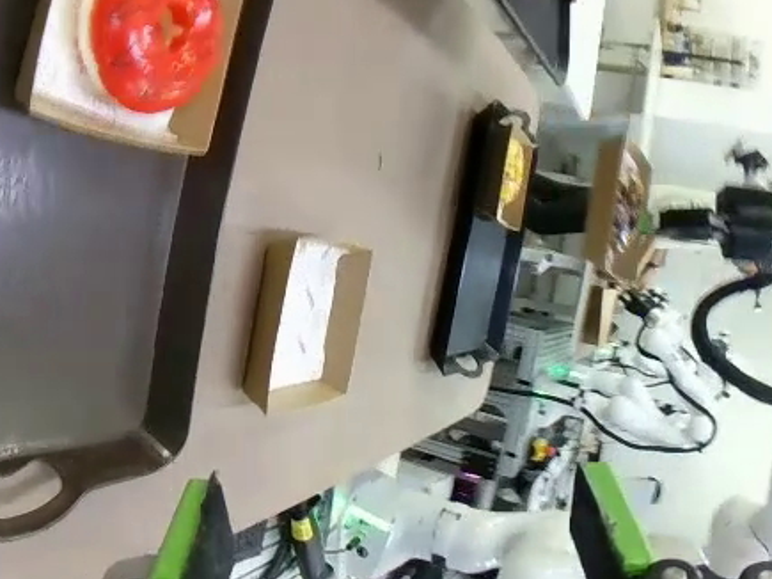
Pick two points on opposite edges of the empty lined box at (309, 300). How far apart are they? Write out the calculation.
True size ≈ 14.7 cm
Opposite edges: (292, 405), (320, 240)
Size in pixels = sqrt((320 - 292)^2 + (405 - 240)^2) = 167 px
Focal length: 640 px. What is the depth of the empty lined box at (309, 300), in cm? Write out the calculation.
Depth = focal length * true size / size in pixels = 640 * 14.7 / 167 = 56.3 cm
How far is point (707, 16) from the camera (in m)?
4.24
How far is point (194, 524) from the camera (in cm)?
11.0
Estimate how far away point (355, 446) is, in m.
0.71
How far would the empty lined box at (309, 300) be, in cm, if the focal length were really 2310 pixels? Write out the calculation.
Depth = focal length * true size / size in pixels = 2310 * 14.7 / 167 = 203.3 cm
